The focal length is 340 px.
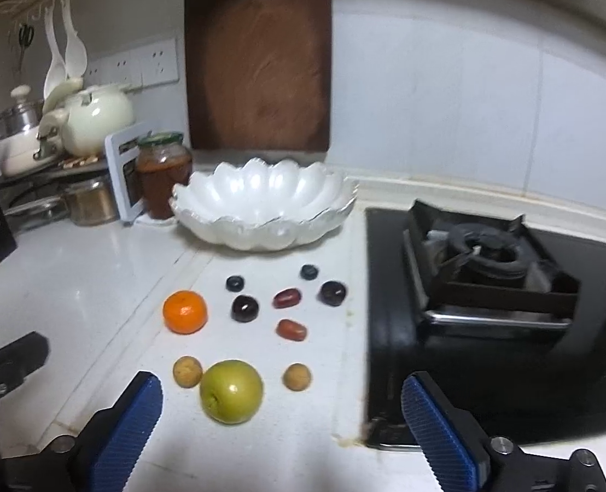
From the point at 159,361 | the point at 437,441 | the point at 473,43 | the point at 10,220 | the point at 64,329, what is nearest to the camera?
the point at 437,441

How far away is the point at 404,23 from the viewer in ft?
1.562

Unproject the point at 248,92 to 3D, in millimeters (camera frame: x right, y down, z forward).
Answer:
(-93, -276, 552)

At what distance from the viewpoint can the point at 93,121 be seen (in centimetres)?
48.5

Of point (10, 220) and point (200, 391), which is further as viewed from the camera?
point (10, 220)

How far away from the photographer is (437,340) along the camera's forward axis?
0.994ft

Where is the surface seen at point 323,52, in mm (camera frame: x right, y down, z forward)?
(38, -327, 501)

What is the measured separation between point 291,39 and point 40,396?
608 millimetres

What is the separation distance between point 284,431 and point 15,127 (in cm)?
72.4

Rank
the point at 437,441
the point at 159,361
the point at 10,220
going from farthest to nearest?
the point at 10,220, the point at 159,361, the point at 437,441

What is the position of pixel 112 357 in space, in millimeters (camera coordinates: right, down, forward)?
(-187, 107, 280)

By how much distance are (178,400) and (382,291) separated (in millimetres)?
248

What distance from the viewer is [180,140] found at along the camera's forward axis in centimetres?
52.3

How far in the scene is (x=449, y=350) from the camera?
11.47 inches

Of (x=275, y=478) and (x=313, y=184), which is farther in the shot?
(x=313, y=184)

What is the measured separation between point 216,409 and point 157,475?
0.070 meters

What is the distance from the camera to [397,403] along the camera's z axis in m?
0.238

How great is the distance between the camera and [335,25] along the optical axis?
0.498 metres

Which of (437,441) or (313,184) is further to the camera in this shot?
(313,184)

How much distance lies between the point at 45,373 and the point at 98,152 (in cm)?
42.3

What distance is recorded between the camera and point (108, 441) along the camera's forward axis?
0.063 metres

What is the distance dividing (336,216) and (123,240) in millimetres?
345

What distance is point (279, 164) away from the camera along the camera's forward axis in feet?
2.043
